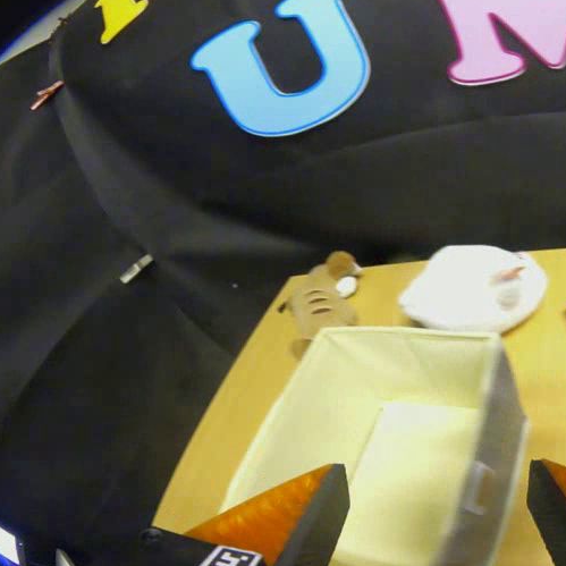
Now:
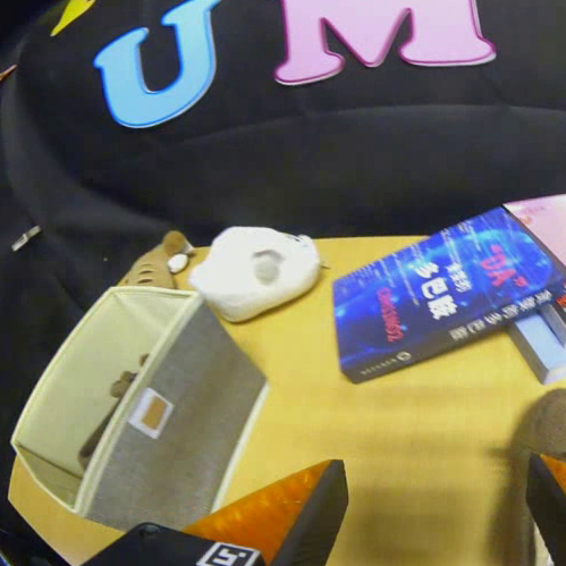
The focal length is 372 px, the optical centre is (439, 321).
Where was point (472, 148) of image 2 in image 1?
out of view
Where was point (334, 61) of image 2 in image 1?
[515, 61]
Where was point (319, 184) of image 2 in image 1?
[508, 194]
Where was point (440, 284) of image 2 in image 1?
out of view
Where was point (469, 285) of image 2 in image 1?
out of view
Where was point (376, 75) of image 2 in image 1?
[555, 78]
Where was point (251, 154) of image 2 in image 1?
[427, 163]
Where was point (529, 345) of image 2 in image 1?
out of view
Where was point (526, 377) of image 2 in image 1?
out of view
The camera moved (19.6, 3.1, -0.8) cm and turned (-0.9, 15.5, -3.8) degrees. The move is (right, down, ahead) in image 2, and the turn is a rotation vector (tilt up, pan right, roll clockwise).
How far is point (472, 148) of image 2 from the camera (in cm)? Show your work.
In image 1: out of view, so can't triangulate
Depth ≈ 58.2 cm
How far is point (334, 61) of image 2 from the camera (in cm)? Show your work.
In image 1: (515, 61)
Lens distortion: too large to triangulate
Depth ≈ 44.1 cm
